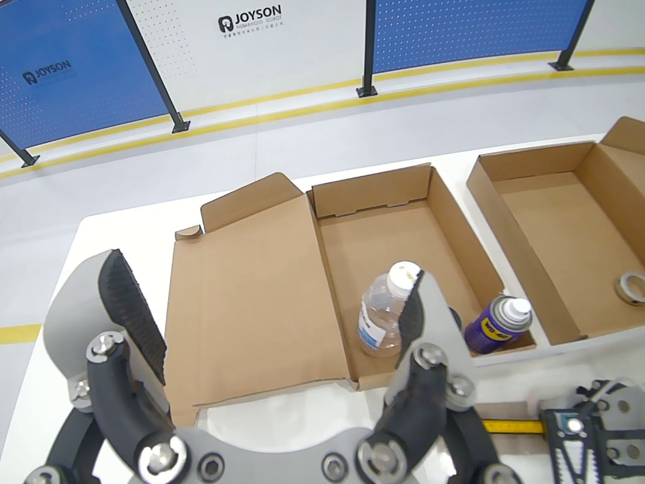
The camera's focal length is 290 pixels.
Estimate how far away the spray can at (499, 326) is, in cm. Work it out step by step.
Physical span ≈ 4.5 cm
Edge pixels: (485, 308), (511, 341)
Apparent span = sqrt((511 - 485)^2 + (341 - 308)^2) = 42 px
Depth = focal length * physical span / apparent span = 290 * 4.5 / 42 = 31.1 cm
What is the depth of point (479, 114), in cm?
186.6
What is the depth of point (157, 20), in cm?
175.8
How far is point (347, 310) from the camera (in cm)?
44.5
